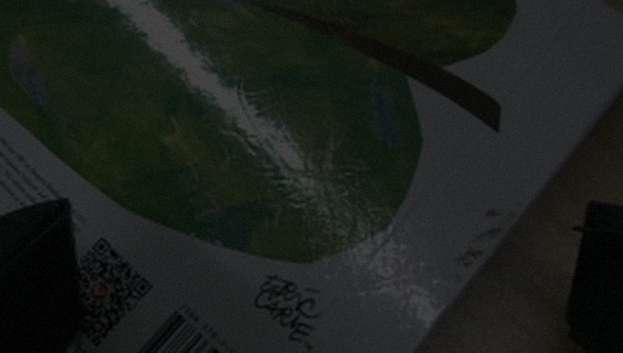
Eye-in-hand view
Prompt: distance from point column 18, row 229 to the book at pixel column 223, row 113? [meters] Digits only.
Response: 0.038

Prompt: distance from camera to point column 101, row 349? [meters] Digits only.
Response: 0.088

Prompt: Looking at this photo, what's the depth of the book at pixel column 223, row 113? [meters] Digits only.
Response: 0.094

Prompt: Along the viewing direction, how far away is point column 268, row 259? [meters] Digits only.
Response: 0.097

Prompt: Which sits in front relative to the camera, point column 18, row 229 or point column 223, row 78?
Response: point column 18, row 229

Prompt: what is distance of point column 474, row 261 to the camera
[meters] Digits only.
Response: 0.097

